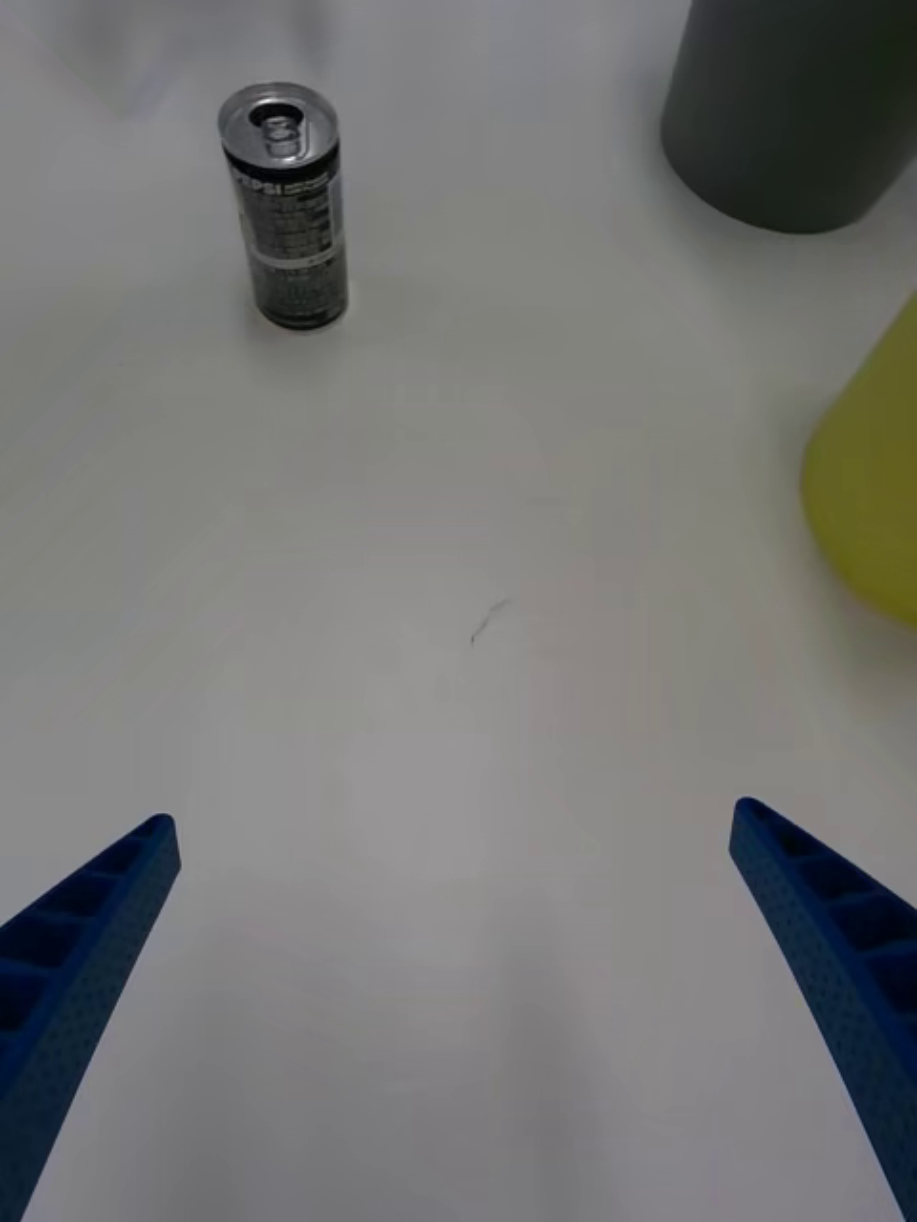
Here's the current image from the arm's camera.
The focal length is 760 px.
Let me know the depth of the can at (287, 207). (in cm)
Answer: About 32.8 centimeters.
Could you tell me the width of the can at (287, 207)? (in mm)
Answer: Around 47 millimeters, I'd say.
